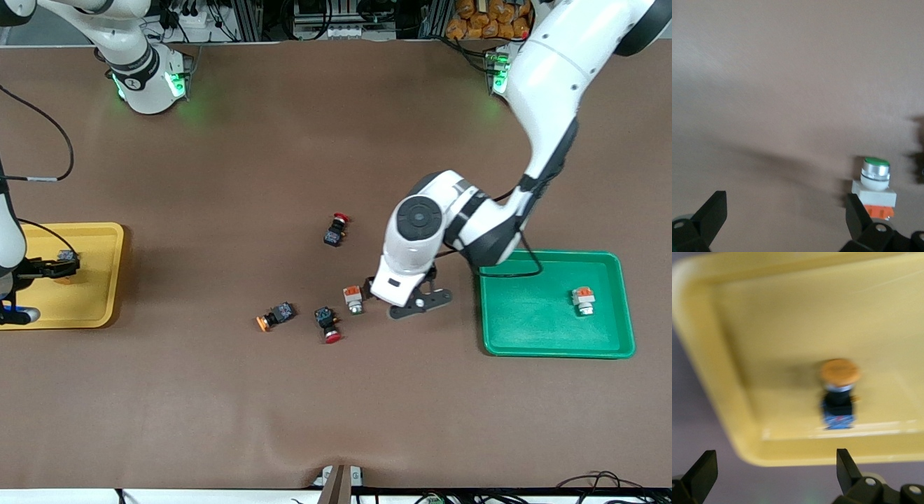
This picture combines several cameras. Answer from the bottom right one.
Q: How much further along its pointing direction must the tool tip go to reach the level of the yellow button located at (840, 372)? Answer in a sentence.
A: The yellow button located at (840, 372) lies ahead of the gripper tips, along the gripper axis, by 4.8 cm.
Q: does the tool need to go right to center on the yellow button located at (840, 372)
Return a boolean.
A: true
